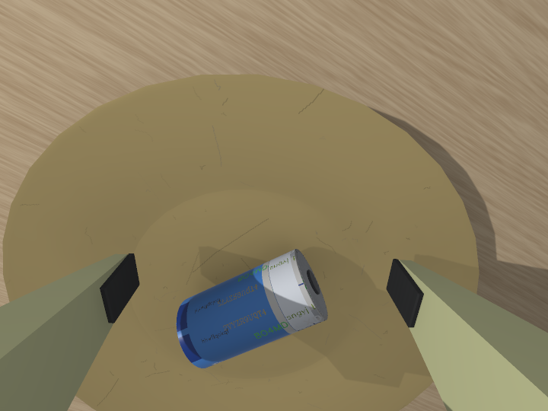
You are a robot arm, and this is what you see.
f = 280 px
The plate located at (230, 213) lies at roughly 5.2 inches from the camera.
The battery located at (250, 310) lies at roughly 4.5 inches from the camera.
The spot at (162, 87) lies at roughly 3.7 inches from the camera.
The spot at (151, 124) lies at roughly 4.1 inches from the camera.
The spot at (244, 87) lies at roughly 3.8 inches from the camera.
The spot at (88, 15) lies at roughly 4.1 inches from the camera.
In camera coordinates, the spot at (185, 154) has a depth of 4.4 inches.
